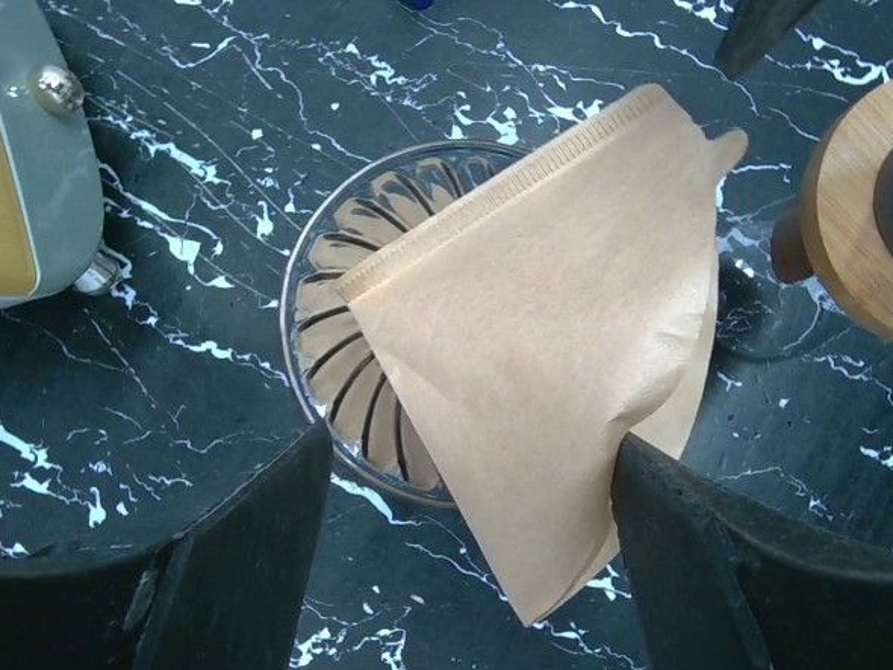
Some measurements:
For the fingers to line up with the brown paper coffee filter at (536, 321), the hand should shift 18 millimeters to the right.
The straight-line distance between the gripper tips and the round wooden collar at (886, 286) is 159 millimeters.
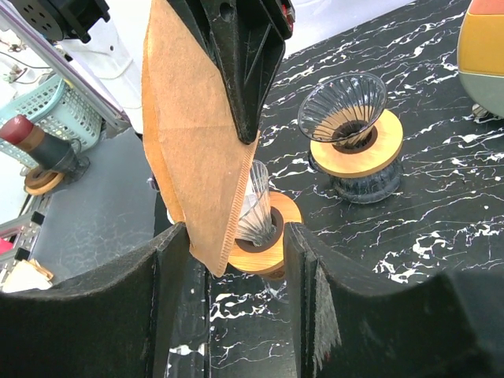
For the fingers to line up with the round wooden collar at (354, 164), the hand should shift 141 millimeters to the right.
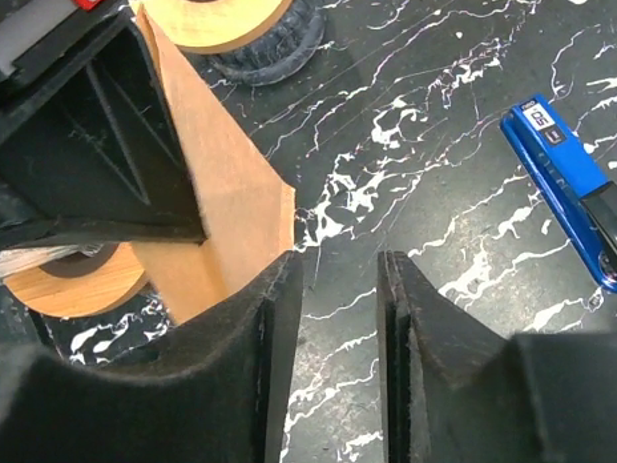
For the fingers to line up with the round wooden collar at (65, 294), the hand should shift 148 millimeters to the left.
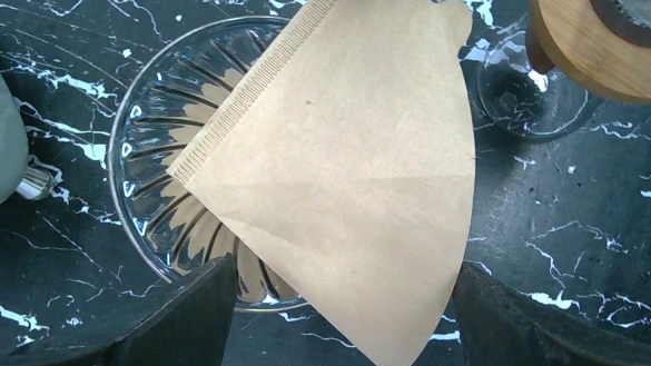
For the fingers to line up with the round wooden collar, the hand should shift 104 millimeters to the right.
